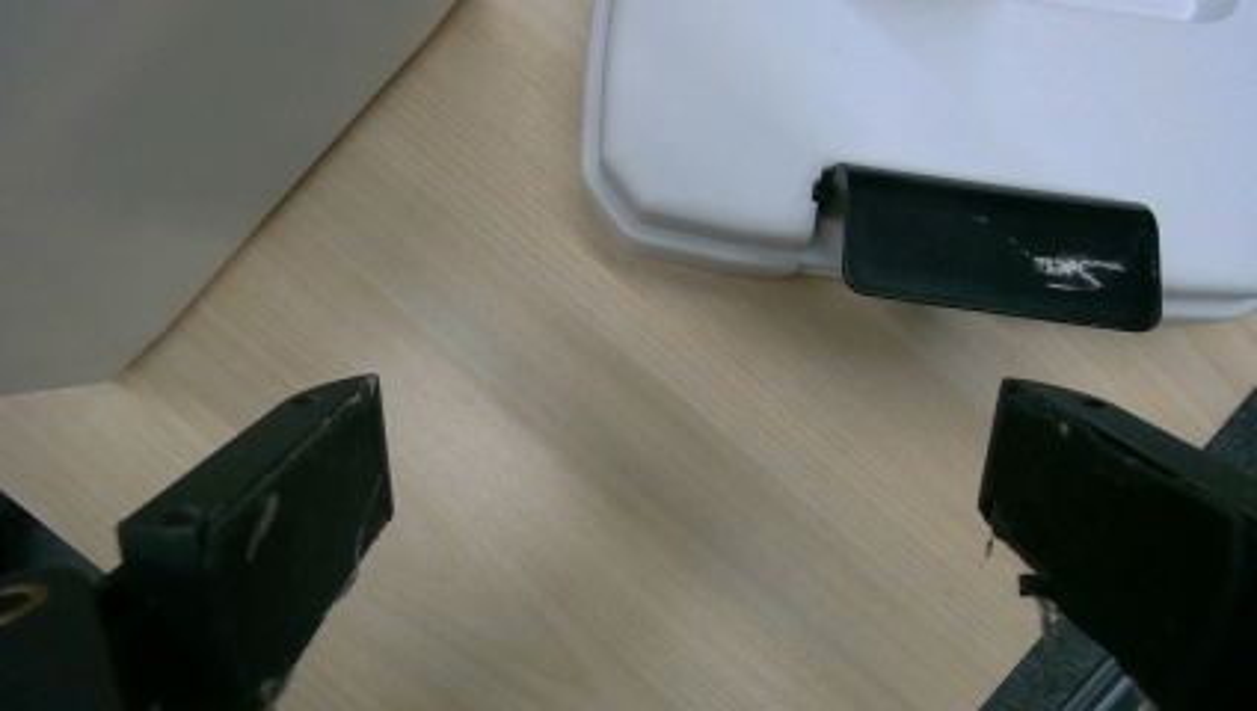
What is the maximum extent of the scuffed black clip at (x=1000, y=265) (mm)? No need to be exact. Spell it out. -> Sixty-six millimetres.
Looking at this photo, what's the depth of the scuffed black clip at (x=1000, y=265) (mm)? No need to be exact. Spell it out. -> One hundred thirty-one millimetres.
